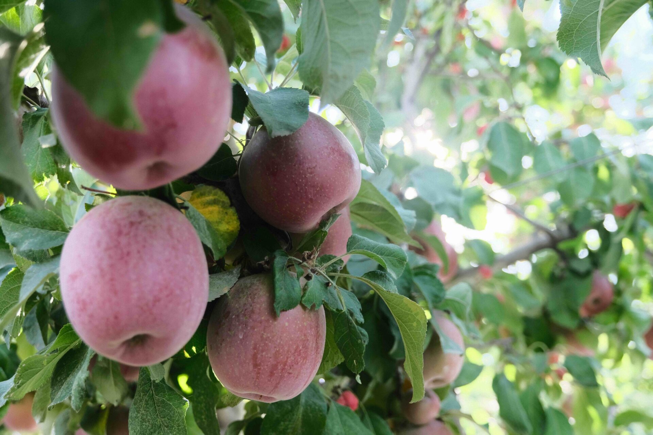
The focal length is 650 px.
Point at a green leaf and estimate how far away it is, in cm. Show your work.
Pixel: (408, 331)
Opposite edges: (367, 274), (422, 396)
Size in the image = √((422 − 367)² + (396 − 274)²) = 134 px
Physical size ≈ 8.2 cm
Distance = focal length × physical size / size in the image = 650 × 8.2 / 134 = 39.8 cm
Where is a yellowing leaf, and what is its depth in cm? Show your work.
Pixel: (214, 218)
Opposite edges: (201, 186), (224, 253)
Size in the image = √((224 − 201)² + (253 − 186)²) = 71 px
Physical size ≈ 3.9 cm
Distance = focal length × physical size / size in the image = 650 × 3.9 / 71 = 35.7 cm
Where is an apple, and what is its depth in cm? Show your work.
Pixel: (161, 111)
Opposite edges: (80, 164), (227, 65)
Size in the image = √((227 − 80)² + (164 − 65)²) = 177 px
Physical size ≈ 7.5 cm
Distance = focal length × physical size / size in the image = 650 × 7.5 / 177 = 27.5 cm
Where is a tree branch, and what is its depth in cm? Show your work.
Pixel: (519, 254)
Opposite edges: (449, 283), (575, 231)
Size in the image = √((575 − 449)² + (283 − 231)²) = 136 px
Physical size ≈ 21.4 cm
Distance = focal length × physical size / size in the image = 650 × 21.4 / 136 = 102.3 cm
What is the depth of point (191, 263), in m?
0.31
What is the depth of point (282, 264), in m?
0.37
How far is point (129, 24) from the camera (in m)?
0.25
